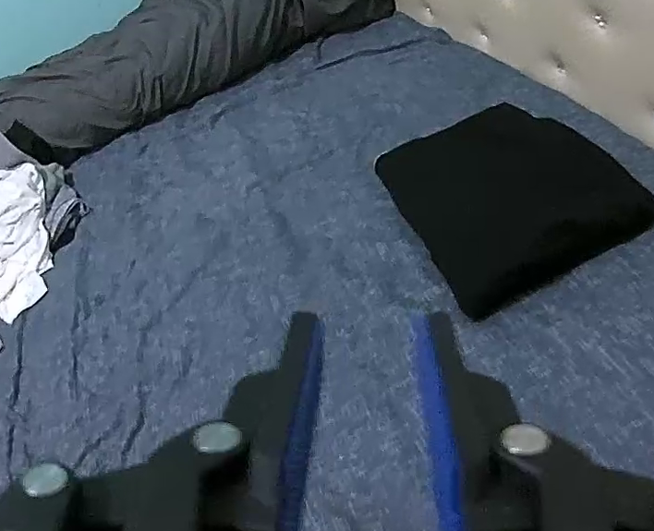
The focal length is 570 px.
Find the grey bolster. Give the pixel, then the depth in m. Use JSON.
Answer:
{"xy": [187, 53], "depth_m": 1.133}

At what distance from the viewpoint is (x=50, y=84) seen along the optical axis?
116.0 cm

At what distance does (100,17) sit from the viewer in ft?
4.248

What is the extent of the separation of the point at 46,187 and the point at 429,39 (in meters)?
0.787

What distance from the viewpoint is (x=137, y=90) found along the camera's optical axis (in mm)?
1140

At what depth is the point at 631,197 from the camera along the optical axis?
19.52 inches

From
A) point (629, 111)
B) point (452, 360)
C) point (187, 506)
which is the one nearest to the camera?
point (187, 506)

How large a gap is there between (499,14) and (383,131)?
0.259 metres

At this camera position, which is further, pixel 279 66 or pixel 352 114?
pixel 279 66

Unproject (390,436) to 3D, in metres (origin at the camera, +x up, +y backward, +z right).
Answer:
(-0.149, -0.477, 0.053)

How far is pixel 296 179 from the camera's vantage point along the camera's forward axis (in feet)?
2.794

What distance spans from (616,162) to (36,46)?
1.391 metres

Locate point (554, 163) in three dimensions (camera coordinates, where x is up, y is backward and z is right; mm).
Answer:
(104, -563, 242)

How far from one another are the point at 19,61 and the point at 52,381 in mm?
1018

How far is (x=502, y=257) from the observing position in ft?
1.700

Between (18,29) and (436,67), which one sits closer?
(436,67)

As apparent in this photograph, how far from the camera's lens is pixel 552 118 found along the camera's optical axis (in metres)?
0.642

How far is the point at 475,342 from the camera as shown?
51.2 centimetres
